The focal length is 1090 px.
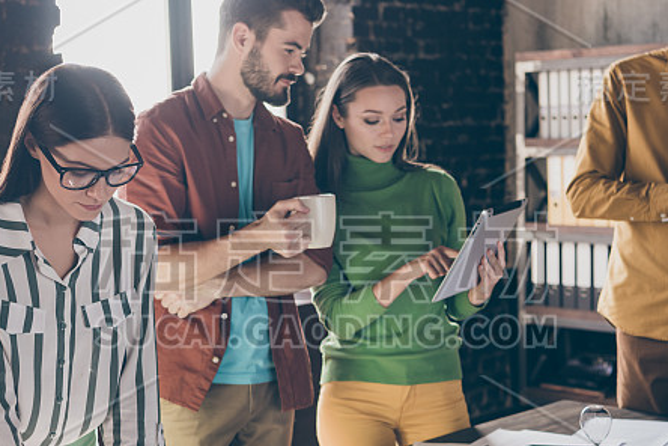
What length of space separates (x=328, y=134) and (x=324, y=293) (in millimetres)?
365

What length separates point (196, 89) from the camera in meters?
2.38

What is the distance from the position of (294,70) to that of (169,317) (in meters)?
0.59

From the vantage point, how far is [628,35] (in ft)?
15.3

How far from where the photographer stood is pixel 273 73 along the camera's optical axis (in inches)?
92.6

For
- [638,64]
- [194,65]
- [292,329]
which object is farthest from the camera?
[194,65]

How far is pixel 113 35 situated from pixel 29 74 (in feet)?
2.02

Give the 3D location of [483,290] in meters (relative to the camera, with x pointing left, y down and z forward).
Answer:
(-0.33, 0.15, 2.42)

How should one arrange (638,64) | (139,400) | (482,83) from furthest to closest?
(482,83) → (638,64) → (139,400)

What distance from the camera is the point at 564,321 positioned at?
457 centimetres

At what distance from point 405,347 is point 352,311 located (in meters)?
0.14

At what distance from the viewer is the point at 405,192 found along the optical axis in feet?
8.23

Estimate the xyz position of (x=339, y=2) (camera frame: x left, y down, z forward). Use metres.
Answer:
(-0.02, -0.88, 4.43)

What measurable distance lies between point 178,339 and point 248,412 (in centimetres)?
22

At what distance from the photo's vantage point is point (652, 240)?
2.73 meters

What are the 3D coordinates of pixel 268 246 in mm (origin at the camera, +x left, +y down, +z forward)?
(131, 47, 2183)

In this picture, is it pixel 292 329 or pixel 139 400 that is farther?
pixel 292 329

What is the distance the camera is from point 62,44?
3.71m

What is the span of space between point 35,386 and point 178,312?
620 mm

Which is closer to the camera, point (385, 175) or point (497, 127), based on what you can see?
point (385, 175)

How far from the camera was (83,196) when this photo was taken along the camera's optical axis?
5.25 feet

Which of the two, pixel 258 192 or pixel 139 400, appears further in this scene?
pixel 258 192

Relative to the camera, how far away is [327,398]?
94.4 inches
